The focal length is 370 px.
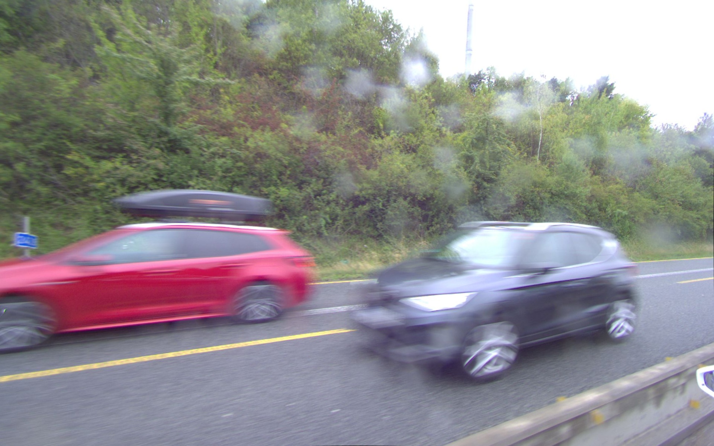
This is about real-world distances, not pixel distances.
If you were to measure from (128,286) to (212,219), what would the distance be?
684 cm

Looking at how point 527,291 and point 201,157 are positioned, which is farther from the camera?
point 201,157

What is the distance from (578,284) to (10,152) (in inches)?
502

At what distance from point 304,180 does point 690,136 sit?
4874 cm

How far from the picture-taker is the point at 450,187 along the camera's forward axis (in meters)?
16.3

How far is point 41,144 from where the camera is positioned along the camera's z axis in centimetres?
1001

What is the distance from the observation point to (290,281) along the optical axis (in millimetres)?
5526

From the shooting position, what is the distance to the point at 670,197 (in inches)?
1098

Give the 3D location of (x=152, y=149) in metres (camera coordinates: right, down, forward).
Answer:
(-5.94, -2.11, 10.51)

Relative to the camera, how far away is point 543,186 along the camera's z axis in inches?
779

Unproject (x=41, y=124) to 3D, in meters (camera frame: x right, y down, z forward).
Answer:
(-8.36, -2.55, 9.61)

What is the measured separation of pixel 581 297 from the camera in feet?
14.2

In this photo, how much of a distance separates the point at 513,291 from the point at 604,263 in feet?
4.33

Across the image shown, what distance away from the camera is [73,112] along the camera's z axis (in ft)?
34.0

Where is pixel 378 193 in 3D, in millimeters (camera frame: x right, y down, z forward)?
(738, -1262, 14938)

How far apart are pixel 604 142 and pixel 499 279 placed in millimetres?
32023

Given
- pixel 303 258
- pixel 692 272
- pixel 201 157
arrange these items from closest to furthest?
pixel 303 258 < pixel 201 157 < pixel 692 272

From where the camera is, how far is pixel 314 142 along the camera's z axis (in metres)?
14.6

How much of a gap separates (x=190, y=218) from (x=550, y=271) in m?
10.1

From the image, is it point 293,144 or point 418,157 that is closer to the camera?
point 293,144

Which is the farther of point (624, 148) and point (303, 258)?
point (624, 148)

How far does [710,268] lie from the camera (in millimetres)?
13966

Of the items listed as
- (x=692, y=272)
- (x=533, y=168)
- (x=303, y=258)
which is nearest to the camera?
(x=303, y=258)
